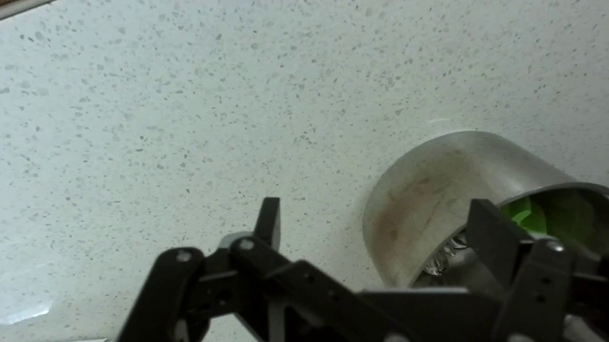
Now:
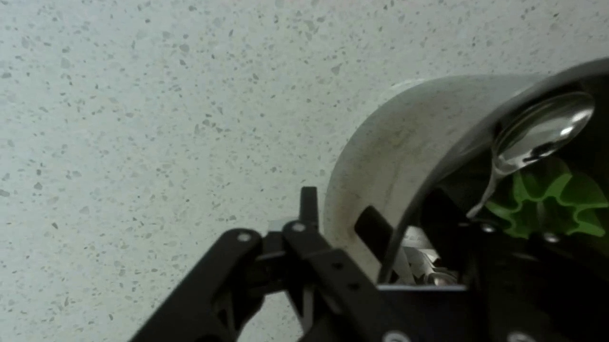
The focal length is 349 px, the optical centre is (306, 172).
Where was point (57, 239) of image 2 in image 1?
[187, 199]
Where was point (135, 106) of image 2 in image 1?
[258, 121]
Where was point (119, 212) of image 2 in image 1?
[231, 187]
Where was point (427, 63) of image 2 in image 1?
[459, 115]
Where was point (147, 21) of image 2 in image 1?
[281, 66]
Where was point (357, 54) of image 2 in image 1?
[415, 104]
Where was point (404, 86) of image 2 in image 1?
[440, 128]
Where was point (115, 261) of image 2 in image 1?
[221, 217]
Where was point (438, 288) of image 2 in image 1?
on the gripper
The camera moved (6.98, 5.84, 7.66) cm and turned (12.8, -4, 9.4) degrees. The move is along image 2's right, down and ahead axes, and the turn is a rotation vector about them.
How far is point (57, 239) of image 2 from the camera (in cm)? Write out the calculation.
Match in image 1: (187, 199)
Lens distortion: small
With the camera's turn undone = (187, 199) rotated by (-12.8, 4, -9.4) degrees = (221, 296)
Disparity in x = 221 − 57 = 164 px
Pixels from centre = 221 − 306 = -85 px
Depth = (focal length × move right − pixels from centre × move ahead) / disparity = (349 × 6.98 − (-85) × 7.66) / 164 = (2436.02 − (-651.1)) / 164 = 3087.12 / 164 = 18.8 cm
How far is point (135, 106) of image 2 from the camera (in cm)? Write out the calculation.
Match in image 1: (258, 121)
Lens distortion: small
With the camera's turn undone = (258, 121) rotated by (-12.8, 4, -9.4) degrees = (282, 206)
Disparity in x = 282 − 135 = 147 px
Pixels from centre = 282 − 306 = -24 px
Depth = (focal length × move right − pixels from centre × move ahead) / disparity = (349 × 6.98 − (-24) × 7.66) / 147 = (2436.02 − (-183.84)) / 147 = 2619.86 / 147 = 17.8 cm
